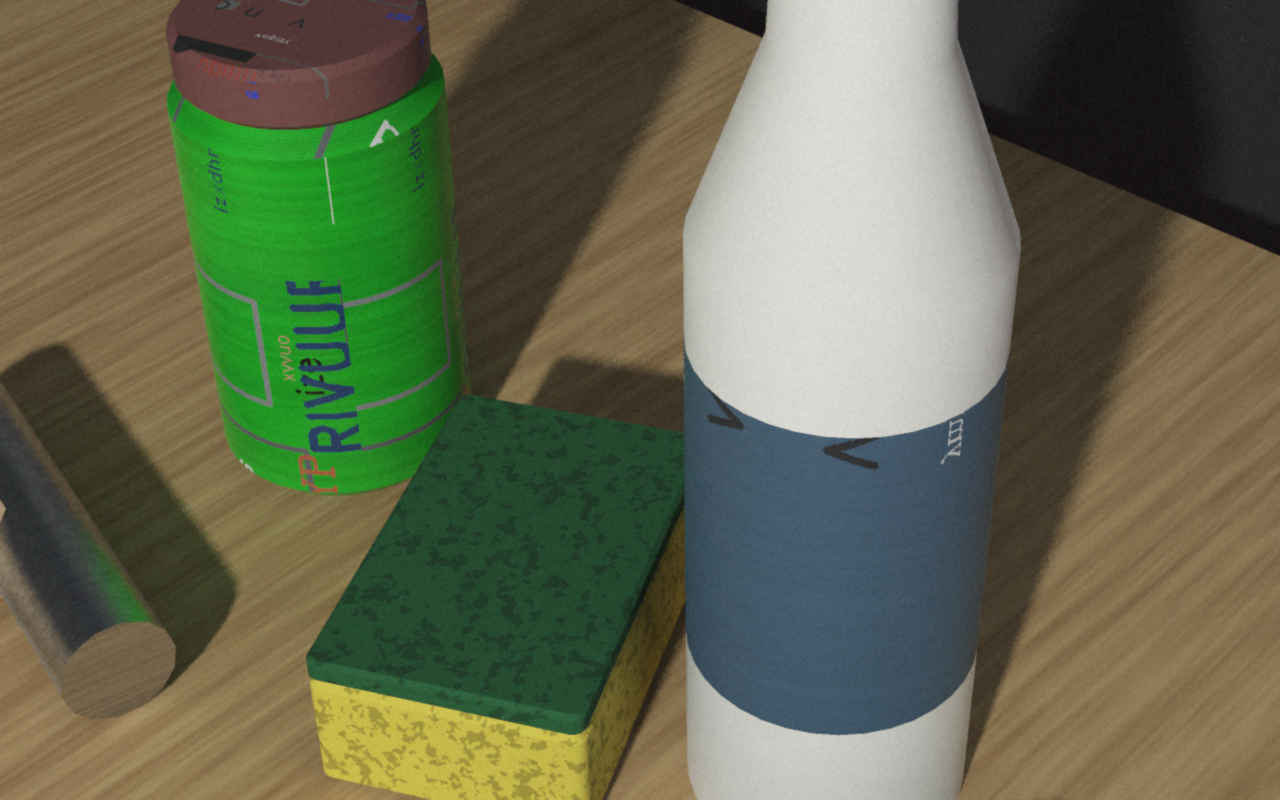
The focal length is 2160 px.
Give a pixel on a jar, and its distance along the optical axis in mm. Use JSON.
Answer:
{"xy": [321, 232], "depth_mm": 487}

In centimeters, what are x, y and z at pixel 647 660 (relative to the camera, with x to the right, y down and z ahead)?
(0.2, 5.8, 48.0)

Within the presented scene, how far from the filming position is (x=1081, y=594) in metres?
0.510

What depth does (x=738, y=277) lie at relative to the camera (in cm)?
36.8

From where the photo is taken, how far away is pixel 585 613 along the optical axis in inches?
17.92

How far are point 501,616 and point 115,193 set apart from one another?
0.263 metres

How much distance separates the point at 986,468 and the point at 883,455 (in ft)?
0.096

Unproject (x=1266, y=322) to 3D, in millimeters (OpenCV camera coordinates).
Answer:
(172, -21, 593)

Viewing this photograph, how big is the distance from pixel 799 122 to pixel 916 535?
8.4cm

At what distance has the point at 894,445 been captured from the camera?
1.239 ft

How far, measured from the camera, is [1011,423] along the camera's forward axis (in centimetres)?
56.1

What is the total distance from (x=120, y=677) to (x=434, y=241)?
12.3 cm

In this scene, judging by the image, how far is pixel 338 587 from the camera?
0.516m

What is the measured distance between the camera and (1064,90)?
2.398 ft

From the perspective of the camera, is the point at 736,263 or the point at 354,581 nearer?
the point at 736,263

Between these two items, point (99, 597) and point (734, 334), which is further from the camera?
point (99, 597)

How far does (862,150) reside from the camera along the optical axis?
1.154 ft

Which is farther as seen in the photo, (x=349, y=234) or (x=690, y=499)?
(x=349, y=234)
